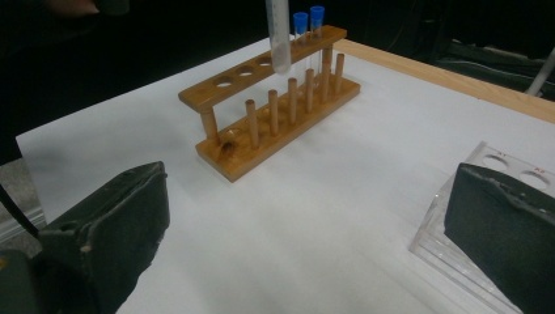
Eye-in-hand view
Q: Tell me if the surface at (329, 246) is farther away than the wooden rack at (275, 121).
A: nope
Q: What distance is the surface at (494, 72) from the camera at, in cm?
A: 162.9
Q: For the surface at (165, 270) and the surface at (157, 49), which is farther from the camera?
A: surface at (157, 49)
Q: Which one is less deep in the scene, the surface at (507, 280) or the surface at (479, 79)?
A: surface at (507, 280)
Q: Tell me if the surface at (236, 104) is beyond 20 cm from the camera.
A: yep
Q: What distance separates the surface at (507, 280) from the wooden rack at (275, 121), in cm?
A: 26.6
